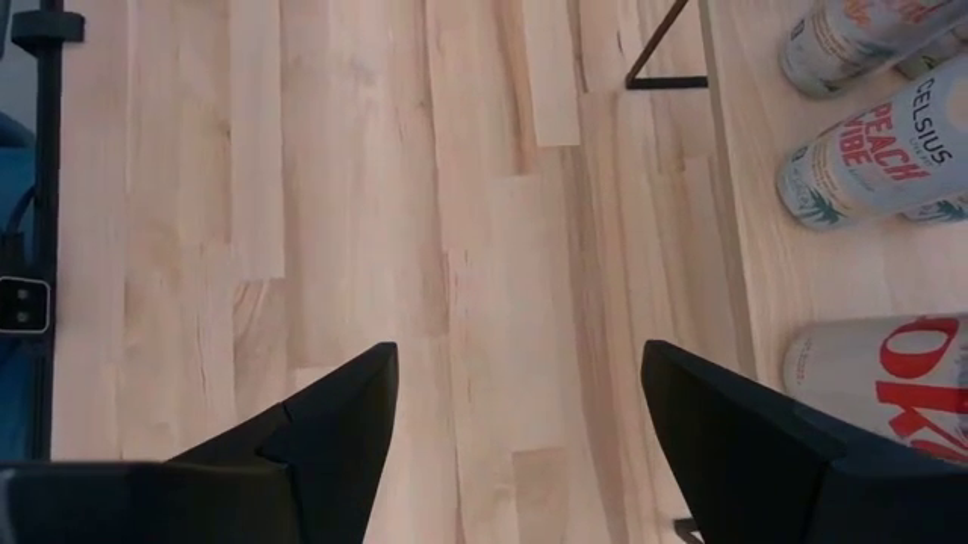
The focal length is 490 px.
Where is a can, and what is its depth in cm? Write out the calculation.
Pixel: (882, 165)
Opposite edges: (865, 110), (916, 206)
Apparent span = sqrt((916 - 865)^2 + (206 - 110)^2) = 109 px
Physical span ≈ 5.2 cm
Distance from the camera = focal length * physical span / apparent span = 490 * 5.2 / 109 = 23.4 cm
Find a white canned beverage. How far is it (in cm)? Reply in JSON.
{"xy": [874, 370], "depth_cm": 22.1}
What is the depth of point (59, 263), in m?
0.423
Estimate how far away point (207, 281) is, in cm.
42.7
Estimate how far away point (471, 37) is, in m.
0.468
